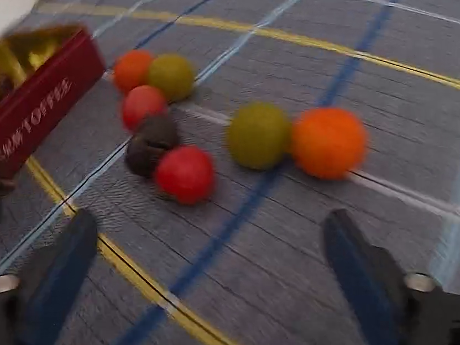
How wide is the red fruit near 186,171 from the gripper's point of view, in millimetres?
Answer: 31mm
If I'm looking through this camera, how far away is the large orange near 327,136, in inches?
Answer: Close to 6.2in.
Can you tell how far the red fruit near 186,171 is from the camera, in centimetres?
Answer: About 17.0cm from the camera.
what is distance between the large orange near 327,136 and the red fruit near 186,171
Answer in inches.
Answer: 2.8in or so.
